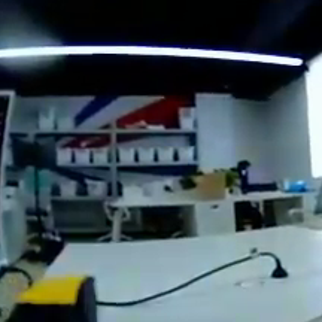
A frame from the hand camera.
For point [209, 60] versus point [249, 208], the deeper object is point [209, 60].
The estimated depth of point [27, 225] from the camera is 4.1 m.
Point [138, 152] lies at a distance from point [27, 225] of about 2.1 m.
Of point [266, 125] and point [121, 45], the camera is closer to point [121, 45].
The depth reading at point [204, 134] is 5.3 m.
